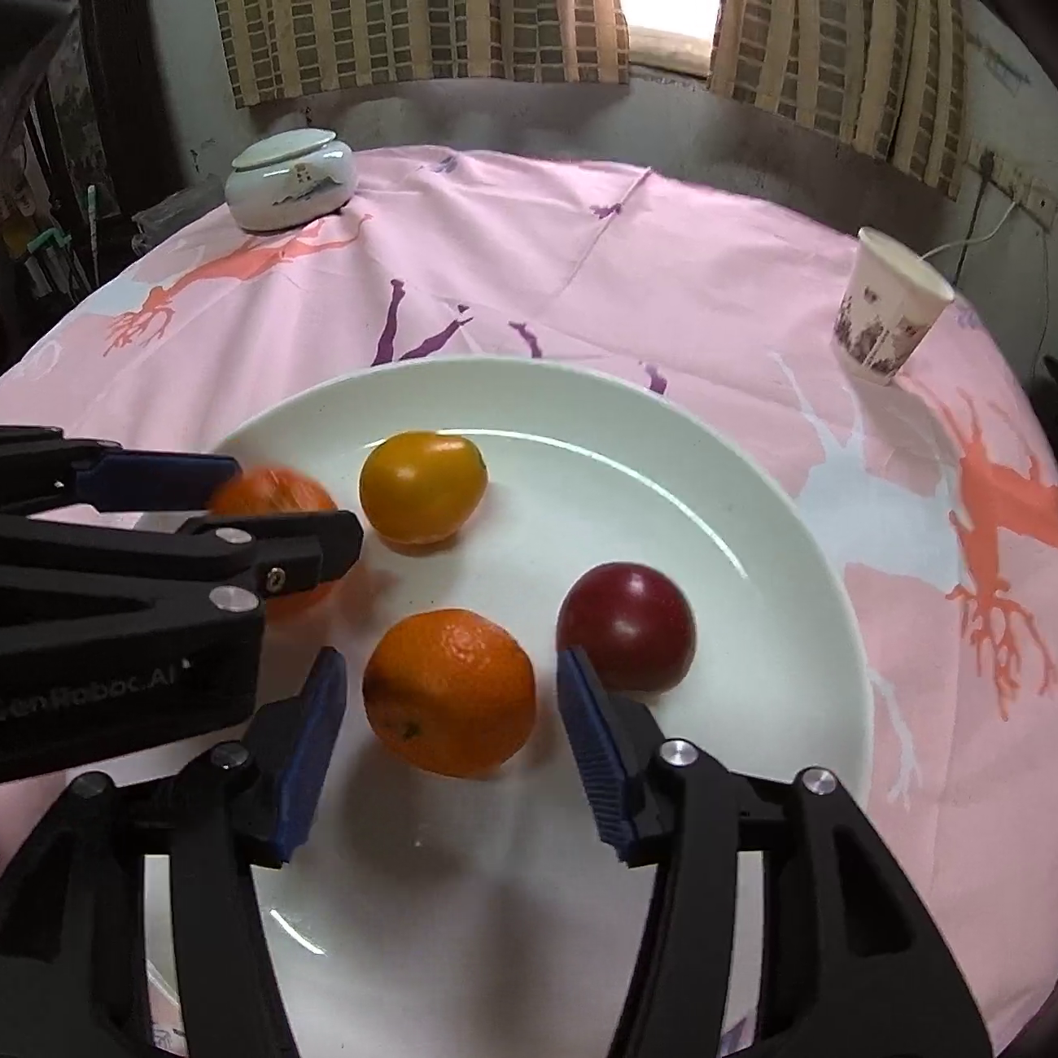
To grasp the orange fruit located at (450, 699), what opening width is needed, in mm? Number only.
43
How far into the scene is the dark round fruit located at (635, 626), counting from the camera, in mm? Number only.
123
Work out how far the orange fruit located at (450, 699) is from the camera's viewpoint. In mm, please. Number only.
108
